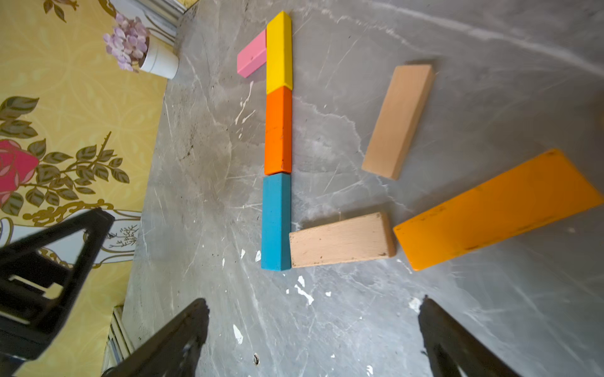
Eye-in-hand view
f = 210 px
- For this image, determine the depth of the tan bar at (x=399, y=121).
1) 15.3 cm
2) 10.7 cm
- 1
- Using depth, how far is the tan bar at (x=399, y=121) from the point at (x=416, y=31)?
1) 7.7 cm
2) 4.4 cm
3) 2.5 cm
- 1
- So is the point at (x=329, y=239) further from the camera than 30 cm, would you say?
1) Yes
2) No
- 2
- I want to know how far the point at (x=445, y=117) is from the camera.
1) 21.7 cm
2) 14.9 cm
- 2
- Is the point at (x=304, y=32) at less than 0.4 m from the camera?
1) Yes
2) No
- 1
